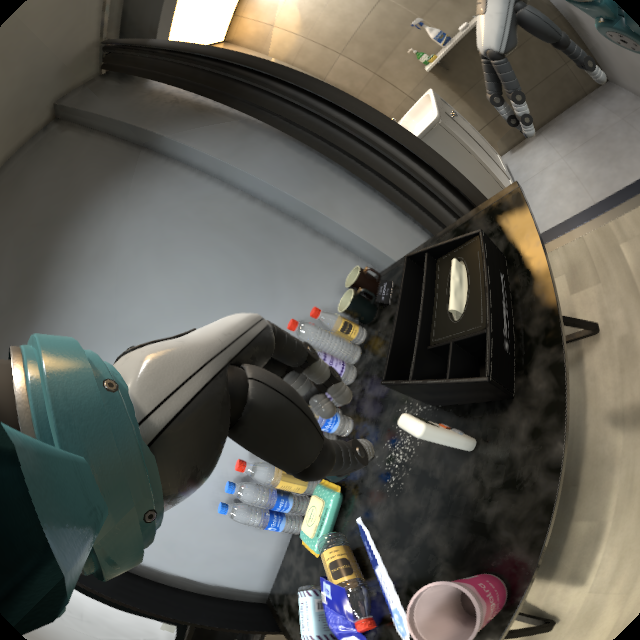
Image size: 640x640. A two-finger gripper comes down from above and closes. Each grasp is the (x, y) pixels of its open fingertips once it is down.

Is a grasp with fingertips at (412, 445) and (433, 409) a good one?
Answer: Yes

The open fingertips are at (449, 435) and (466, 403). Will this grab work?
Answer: No

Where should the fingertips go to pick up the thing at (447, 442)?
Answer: [[417, 443], [431, 414]]

